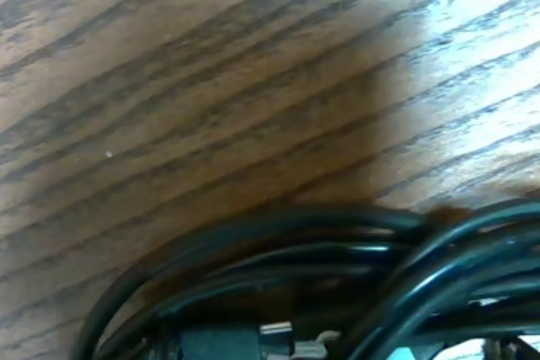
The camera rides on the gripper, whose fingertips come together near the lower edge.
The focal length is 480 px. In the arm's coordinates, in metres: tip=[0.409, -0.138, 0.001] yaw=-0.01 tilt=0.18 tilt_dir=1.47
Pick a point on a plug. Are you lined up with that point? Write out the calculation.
Plug: pixel (248, 346)
Going straight down, the gripper lands at: (329, 347)
Offset right in the image ~ -0.017 m
Offset up in the image ~ -0.001 m
Image right, in the arm's axes = (cos(yaw), sin(yaw)) = (cos(-0.01), sin(-0.01)) = (1.000, -0.010)
Image up, in the arm's axes = (-sin(yaw), cos(yaw)) = (0.010, 1.000)
Move = offset right * image right + offset up * image up = -0.017 * (1.000, -0.010) + (-0.001) * (0.010, 1.000) = (-0.017, -0.001) m
New position = tip + move = (0.409, -0.138) + (-0.017, -0.001) = (0.392, -0.139) m
Distance to move = sqrt((-0.017)**2 + (-0.001)**2) = 0.017 m
Lined up (within 0.02 m)? 0.017 < 0.02, so yes
